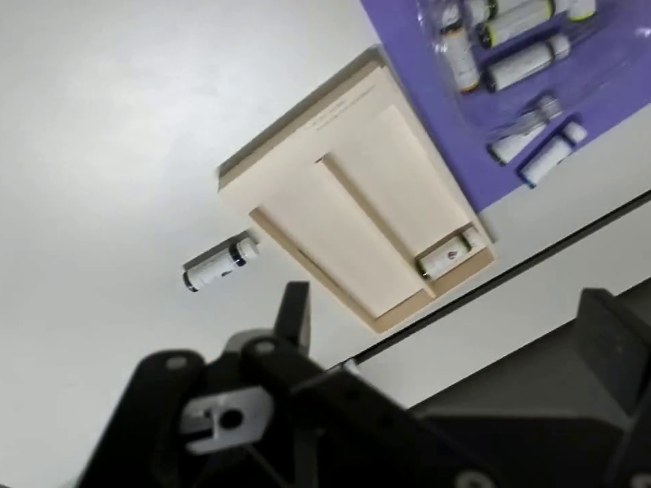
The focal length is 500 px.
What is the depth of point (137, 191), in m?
0.448
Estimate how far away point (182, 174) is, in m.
0.450
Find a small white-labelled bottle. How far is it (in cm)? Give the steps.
Pixel: (233, 256)
Opposite edges: (185, 283), (256, 244)
Span in pixels = sqrt((256 - 185)**2 + (283 - 244)**2) = 81 px
Real span ~ 8.1 cm
Distance from the camera = focal length * real span / span in pixels = 500 * 8.1 / 81 = 50.0 cm
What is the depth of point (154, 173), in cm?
44.3
